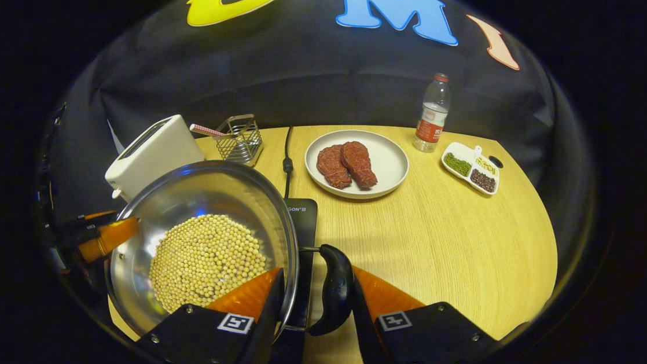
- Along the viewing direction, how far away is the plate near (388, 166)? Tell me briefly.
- The camera is 370mm from the plate near (388, 166).
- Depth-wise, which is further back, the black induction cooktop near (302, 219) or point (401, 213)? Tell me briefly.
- I'd go with point (401, 213).
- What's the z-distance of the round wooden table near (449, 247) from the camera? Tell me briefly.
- Estimated at 233mm.
